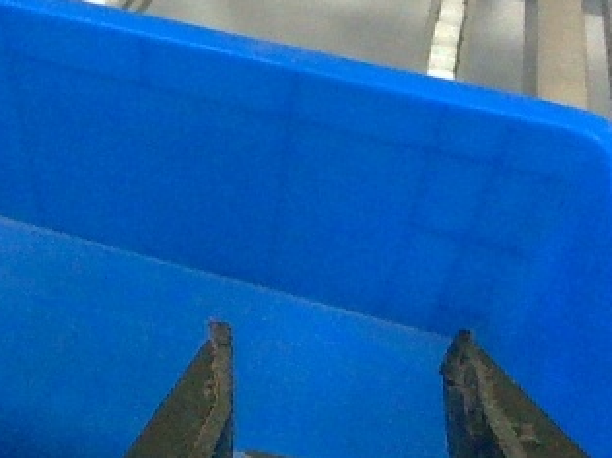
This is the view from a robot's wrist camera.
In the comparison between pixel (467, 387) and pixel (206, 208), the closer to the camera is pixel (467, 387).
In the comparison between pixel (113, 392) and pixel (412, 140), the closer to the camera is pixel (412, 140).
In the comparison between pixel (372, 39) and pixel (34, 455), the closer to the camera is pixel (34, 455).
